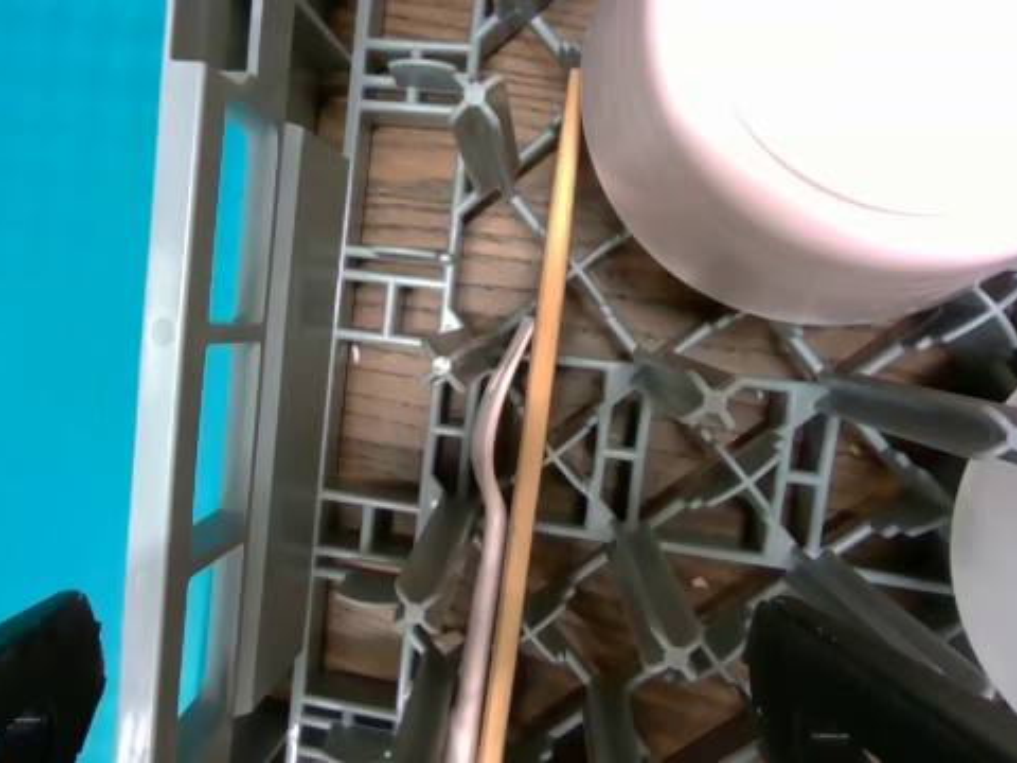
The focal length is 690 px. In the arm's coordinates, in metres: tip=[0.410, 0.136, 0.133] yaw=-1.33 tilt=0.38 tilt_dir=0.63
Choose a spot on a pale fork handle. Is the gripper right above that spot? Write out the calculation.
Pale fork handle: pixel (488, 562)
Going straight down, the gripper lands at: (479, 473)
Error right in the picture ≈ 0.004 m
Error up in the picture ≈ -0.023 m
Picture right, in the arm's axes = (cos(yaw), sin(yaw)) = (cos(-1.33), sin(-1.33)) = (0.238, -0.971)
Picture up, in the arm's axes = (-sin(yaw), cos(yaw)) = (0.971, 0.238)
Move = error right * picture right + error up * picture up = 0.004 * (0.238, -0.971) + (-0.023) * (0.971, 0.238) = (-0.021, -0.009) m
Goal = tip + move = (0.410, 0.136) + (-0.021, -0.009) = (0.389, 0.127) m
Length of the move = sqrt((-0.021)^2 + (-0.009)^2) = 0.023 m
Lined up (within 0.02 m)? 0.023 >= 0.02, so no
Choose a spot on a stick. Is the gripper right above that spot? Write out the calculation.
Stick: pixel (541, 382)
Going straight down, the gripper lands at: (479, 473)
Error right in the picture ≈ 0.017 m
Error up in the picture ≈ 0.027 m
Picture right, in the arm's axes = (cos(yaw), sin(yaw)) = (cos(-1.33), sin(-1.33)) = (0.238, -0.971)
Picture up, in the arm's axes = (-sin(yaw), cos(yaw)) = (0.971, 0.238)
Move = error right * picture right + error up * picture up = 0.017 * (0.238, -0.971) + 0.027 * (0.971, 0.238) = (0.030, -0.010) m
Goal = tip + move = (0.410, 0.136) + (0.030, -0.010) = (0.440, 0.126) m
Length of the move = sqrt(0.030^2 + (-0.010)^2) = 0.032 m
Lined up (within 0.02 m)? 0.032 >= 0.02, so no
